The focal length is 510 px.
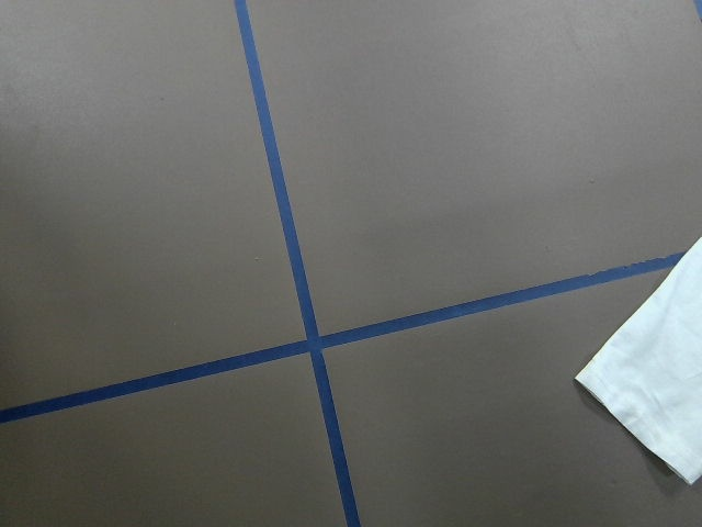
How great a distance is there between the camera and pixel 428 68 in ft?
1.45

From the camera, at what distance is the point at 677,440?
0.40 metres

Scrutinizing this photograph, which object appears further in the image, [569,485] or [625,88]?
[625,88]

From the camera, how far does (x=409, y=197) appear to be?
428 mm

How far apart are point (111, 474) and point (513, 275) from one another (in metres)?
0.36

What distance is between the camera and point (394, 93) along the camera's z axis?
0.44 metres

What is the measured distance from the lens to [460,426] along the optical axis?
0.41 m

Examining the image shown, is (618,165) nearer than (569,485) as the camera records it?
No

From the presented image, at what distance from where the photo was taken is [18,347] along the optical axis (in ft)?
1.34

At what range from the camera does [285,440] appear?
40.2 centimetres

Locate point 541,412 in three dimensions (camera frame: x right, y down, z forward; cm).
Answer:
(15.2, 11.6, 40.8)

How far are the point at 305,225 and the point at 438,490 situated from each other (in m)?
0.24

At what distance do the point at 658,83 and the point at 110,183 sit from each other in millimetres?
478

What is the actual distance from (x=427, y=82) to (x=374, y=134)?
0.214 feet

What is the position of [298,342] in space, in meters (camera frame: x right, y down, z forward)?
(-0.042, 0.061, 0.412)

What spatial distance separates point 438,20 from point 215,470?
1.378ft

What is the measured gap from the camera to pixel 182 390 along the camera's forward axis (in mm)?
405

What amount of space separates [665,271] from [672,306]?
0.03 meters

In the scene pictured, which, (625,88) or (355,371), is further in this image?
(625,88)

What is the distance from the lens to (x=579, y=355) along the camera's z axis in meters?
0.41

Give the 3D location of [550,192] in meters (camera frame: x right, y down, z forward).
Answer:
(0.167, -0.062, 0.430)
